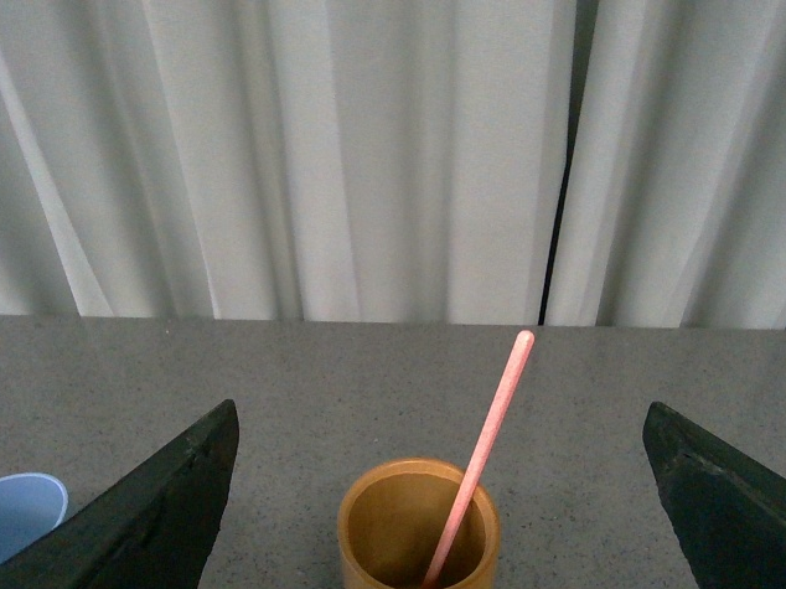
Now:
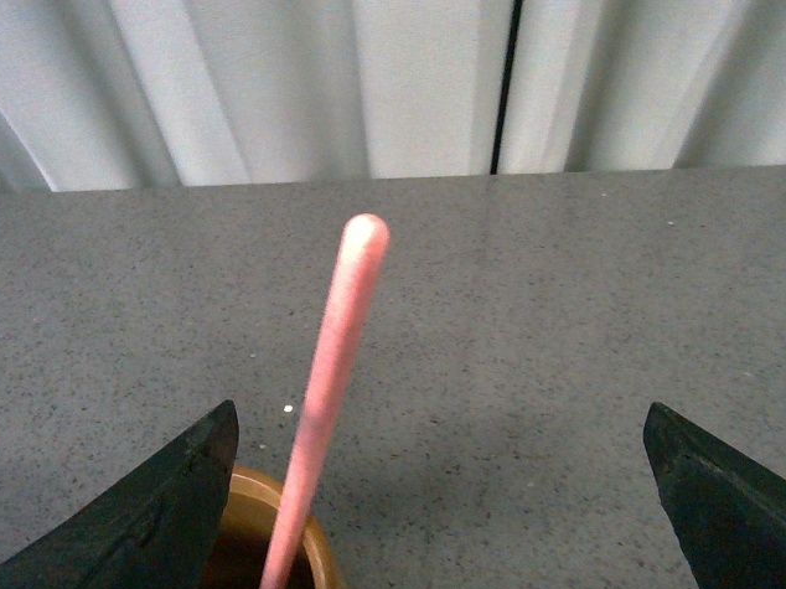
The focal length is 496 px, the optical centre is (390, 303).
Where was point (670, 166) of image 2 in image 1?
[677, 326]
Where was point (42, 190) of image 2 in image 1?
[208, 317]
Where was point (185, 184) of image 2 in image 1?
[312, 320]
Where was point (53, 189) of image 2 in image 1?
[216, 317]
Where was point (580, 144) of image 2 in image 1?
[608, 306]
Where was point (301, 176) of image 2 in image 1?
[398, 319]
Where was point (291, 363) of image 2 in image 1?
[405, 448]
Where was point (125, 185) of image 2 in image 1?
[268, 317]
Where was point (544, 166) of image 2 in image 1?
[580, 322]
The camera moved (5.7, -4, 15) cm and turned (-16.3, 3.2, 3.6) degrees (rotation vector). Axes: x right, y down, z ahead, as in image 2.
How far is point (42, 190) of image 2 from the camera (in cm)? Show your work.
Match in image 1: (208, 317)
Lens distortion: small
Corrected for the turn = (208, 317) rotated by (16.3, -3.2, -3.6) degrees = (166, 185)
Parallax in x = 166 - 42 = 124 px
Pixels from centre = 166 - 390 = -224 px
Depth = (focal length * move right - pixels from centre * move ahead) / parallax = (496 * 5.7 - (-224) * 15) / 124 = (2827.2 - (-3360)) / 124 = 6187.2 / 124 = 49.9 cm
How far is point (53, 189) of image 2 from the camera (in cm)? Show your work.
Match in image 1: (216, 317)
Lens distortion: small
Corrected for the turn = (216, 317) rotated by (16.3, -3.2, -3.6) degrees = (175, 184)
Parallax in x = 175 - 53 = 122 px
Pixels from centre = 175 - 390 = -215 px
Depth = (focal length * move right - pixels from centre * move ahead) / parallax = (496 * 5.7 - (-215) * 15) / 122 = (2827.2 - (-3225)) / 122 = 6052.2 / 122 = 49.6 cm
